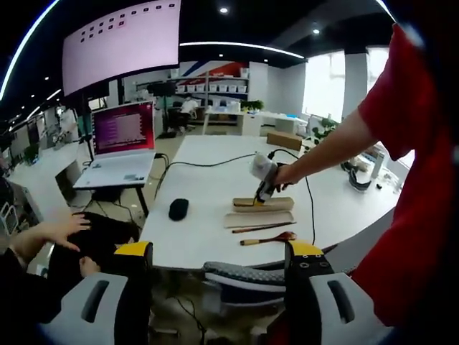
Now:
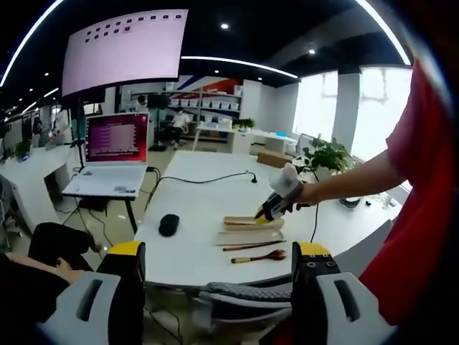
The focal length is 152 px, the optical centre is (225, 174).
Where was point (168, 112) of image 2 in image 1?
[176, 99]
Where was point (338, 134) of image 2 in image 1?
[348, 114]
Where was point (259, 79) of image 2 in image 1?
[265, 61]
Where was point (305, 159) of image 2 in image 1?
[315, 139]
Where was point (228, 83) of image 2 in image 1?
[234, 66]
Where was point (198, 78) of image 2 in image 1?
[202, 63]
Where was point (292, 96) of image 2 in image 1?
[300, 77]
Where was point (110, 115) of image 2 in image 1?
[114, 107]
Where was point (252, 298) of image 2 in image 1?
[248, 281]
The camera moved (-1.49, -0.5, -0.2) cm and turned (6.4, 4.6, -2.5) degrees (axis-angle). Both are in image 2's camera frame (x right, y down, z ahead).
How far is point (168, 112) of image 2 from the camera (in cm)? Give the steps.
Match in image 1: (176, 99)
Lens distortion: too large to triangulate
Depth by eye ≈ 458.8 cm
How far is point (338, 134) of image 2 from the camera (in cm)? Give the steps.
Match in image 1: (348, 114)
Lens distortion: too large to triangulate
Depth by eye ≈ 246.8 cm
